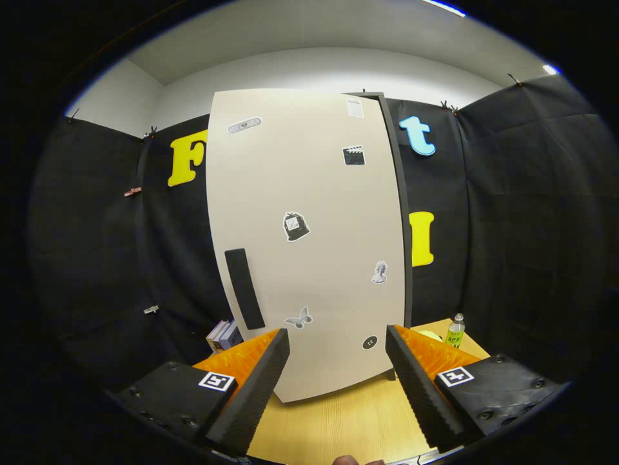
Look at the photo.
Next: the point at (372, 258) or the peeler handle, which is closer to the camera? I can't find the peeler handle in this picture.
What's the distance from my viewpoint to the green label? 19.8 inches
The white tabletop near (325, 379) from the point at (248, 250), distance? I can't spot any white tabletop.
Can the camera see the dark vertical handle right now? yep
